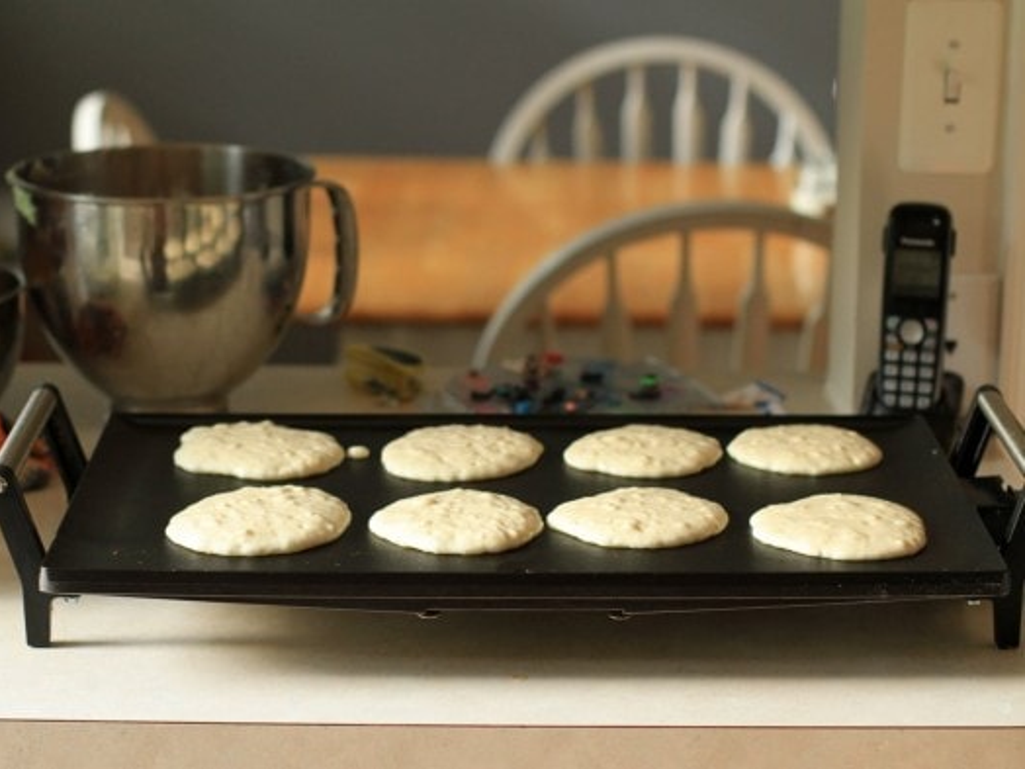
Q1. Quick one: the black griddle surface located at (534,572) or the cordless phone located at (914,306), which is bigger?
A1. the black griddle surface

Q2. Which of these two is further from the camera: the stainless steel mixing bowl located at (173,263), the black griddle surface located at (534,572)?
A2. the stainless steel mixing bowl

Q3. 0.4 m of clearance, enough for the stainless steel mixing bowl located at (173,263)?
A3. yes

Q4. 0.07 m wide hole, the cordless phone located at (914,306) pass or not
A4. yes

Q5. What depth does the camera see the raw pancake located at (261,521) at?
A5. approximately 2.0 m

